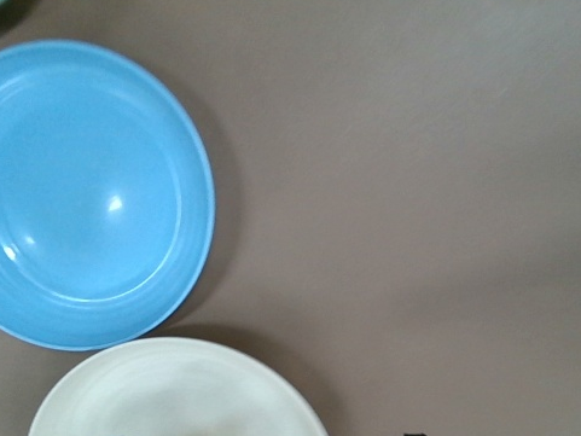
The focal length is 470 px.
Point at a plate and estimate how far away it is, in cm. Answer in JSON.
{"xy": [67, 199], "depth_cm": 31.6}
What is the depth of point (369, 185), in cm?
31.2
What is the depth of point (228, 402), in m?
0.34
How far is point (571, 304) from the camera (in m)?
0.32
